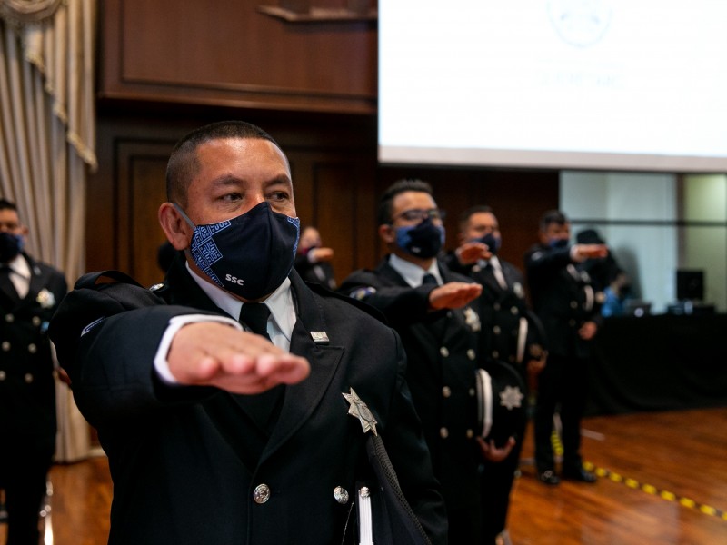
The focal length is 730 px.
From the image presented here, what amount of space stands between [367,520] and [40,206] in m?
4.97

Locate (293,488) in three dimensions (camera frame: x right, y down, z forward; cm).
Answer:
(-11, 34, 116)

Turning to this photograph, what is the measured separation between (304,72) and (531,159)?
1.94 m

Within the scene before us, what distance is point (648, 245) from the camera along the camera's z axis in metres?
9.38

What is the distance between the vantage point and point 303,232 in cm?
574

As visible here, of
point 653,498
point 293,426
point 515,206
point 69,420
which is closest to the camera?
point 293,426

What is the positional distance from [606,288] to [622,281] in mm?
722

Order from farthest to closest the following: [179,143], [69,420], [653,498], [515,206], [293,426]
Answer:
[515,206], [69,420], [653,498], [179,143], [293,426]

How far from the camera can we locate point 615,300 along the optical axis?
8.02 meters

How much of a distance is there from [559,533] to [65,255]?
3.97 meters

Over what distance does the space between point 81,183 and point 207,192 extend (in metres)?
4.68

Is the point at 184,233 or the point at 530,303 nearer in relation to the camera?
the point at 184,233

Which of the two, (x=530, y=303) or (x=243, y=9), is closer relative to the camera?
(x=243, y=9)

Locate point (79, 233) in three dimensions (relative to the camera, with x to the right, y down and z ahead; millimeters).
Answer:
(-2151, -293, 5547)

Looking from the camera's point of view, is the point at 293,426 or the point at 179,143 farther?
the point at 179,143

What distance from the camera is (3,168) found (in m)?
5.35

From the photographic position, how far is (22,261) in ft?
12.1

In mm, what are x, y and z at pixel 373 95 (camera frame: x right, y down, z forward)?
(85, -1445, 5984)

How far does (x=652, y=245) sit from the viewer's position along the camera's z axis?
9.35 metres

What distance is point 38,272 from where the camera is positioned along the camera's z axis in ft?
12.0

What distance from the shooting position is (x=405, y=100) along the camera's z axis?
18.4 ft

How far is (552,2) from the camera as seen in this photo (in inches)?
232

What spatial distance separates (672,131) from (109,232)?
472 cm
